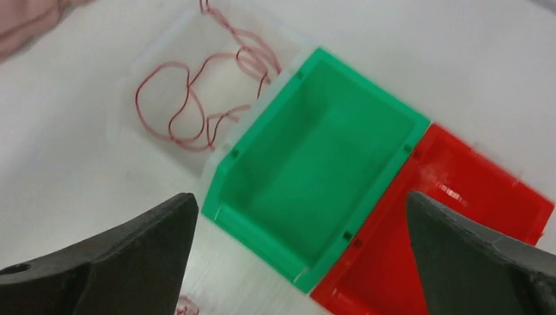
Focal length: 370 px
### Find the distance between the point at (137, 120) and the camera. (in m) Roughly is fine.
0.37 m

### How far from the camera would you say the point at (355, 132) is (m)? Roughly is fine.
0.39 m

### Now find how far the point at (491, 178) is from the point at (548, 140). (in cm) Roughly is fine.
14 cm

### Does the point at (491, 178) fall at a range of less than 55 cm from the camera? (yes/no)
Yes

